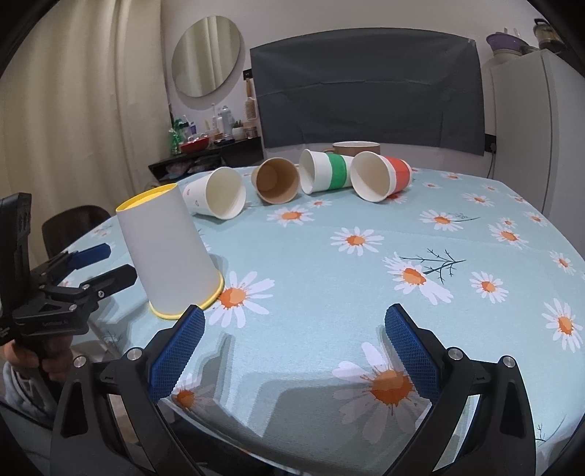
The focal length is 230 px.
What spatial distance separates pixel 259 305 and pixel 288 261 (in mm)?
58

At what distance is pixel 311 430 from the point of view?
0.080 metres

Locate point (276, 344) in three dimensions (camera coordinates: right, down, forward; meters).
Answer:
(-0.009, 0.063, 0.130)

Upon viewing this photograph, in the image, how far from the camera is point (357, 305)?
5.94 inches

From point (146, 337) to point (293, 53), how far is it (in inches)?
48.25

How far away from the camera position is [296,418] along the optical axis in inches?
3.42

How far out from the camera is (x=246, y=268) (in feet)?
0.671

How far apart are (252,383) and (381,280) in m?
0.122

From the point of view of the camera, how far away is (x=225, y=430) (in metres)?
0.081

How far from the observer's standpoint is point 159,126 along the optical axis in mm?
1132

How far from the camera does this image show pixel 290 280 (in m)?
0.184

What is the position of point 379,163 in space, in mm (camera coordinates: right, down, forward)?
(123, -112, 283)

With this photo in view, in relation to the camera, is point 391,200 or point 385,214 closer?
point 385,214

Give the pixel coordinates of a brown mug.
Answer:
(357,148)

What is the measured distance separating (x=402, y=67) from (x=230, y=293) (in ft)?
3.641

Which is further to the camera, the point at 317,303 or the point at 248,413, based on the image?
the point at 317,303

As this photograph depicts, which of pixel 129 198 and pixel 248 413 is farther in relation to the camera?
pixel 129 198

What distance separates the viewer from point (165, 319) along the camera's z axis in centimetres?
15.2
